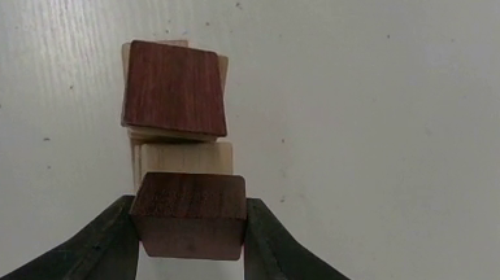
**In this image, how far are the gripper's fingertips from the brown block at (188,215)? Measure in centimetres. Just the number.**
1.6

